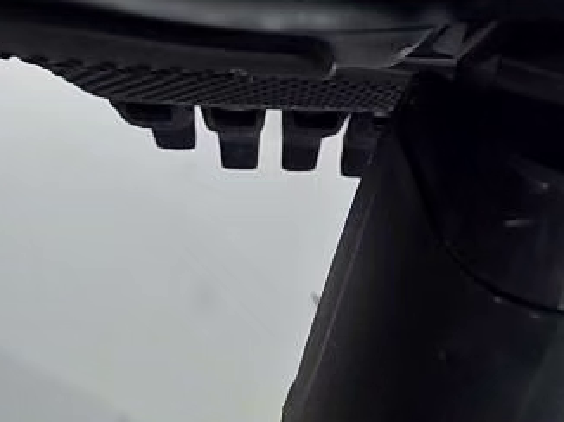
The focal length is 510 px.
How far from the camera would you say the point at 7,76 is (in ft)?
3.155

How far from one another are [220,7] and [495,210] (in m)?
0.032

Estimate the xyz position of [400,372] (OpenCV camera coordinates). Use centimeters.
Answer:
(1.2, 1.7, 5.2)

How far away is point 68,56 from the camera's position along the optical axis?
0.064m

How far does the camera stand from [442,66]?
0.060 metres

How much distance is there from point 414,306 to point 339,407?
1.6cm

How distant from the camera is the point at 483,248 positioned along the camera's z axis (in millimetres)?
47

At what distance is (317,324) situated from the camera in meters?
0.068

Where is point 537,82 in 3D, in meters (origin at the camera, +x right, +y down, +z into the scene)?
(0.025, -0.012, 0.050)

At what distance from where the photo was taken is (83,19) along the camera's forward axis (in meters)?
0.055

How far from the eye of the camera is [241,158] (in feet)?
0.483

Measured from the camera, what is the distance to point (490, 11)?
50 mm

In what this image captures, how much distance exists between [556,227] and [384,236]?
1.6 centimetres

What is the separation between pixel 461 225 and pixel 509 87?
1.5 cm

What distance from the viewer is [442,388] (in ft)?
0.163

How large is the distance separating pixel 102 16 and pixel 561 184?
4.7cm

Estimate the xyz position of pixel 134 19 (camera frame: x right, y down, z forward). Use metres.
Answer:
(-0.015, -0.019, 0.054)
